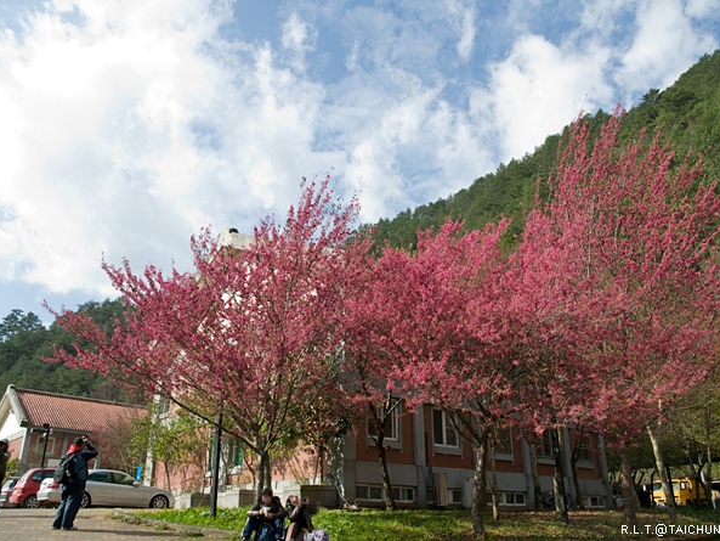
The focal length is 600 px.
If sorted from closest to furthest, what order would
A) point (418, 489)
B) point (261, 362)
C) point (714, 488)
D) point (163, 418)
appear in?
point (261, 362), point (418, 489), point (163, 418), point (714, 488)

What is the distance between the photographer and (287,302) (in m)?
12.6

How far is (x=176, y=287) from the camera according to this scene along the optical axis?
12.5 m

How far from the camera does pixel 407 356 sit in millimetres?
13245

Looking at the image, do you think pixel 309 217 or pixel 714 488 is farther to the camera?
pixel 714 488

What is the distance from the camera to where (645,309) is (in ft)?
50.9

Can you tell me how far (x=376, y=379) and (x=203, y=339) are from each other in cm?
596

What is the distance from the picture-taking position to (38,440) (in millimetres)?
38761

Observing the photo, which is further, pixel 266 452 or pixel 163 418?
pixel 163 418

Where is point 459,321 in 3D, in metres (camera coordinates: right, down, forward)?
(2.15, 1.10, 12.97)

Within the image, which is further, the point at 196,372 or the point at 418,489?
the point at 418,489

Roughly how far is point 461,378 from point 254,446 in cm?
451

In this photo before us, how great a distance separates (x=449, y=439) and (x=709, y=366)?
8664 mm

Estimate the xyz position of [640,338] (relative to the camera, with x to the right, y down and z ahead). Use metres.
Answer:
(6.91, 1.68, 14.79)

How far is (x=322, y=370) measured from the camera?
44.8ft

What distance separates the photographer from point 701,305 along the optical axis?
1532 cm

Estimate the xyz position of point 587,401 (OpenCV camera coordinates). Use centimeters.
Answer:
(498, 287, 1316)

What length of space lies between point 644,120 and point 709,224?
2883 centimetres

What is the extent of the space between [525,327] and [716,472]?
163 ft

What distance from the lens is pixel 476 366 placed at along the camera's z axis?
12855mm

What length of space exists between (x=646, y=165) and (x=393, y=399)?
32.4 feet

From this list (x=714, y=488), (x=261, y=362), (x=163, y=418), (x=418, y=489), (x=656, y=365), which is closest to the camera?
(x=261, y=362)

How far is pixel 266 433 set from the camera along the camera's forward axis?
12.4 metres
